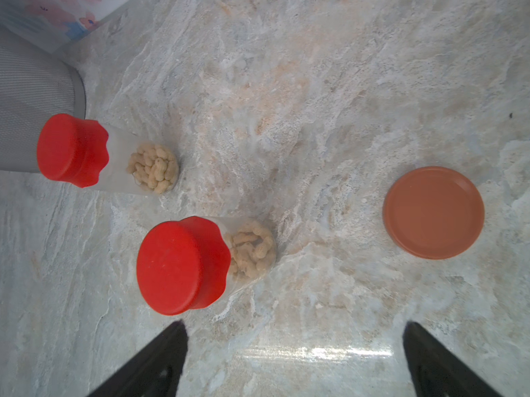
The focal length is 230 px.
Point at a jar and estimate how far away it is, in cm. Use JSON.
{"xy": [202, 258], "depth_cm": 16.1}
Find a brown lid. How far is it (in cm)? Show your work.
Position in the image: (433, 209)
Opposite edges: (413, 254), (454, 171)
Span in the image = √((454 - 413)² + (254 - 171)²) = 93 px
True span ≈ 8.1 cm
Distance from the camera = focal length · true span / span in the image = 230 · 8.1 / 93 = 20.0 cm
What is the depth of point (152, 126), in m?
0.367
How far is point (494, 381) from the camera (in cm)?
20.3
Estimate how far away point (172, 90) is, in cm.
35.9
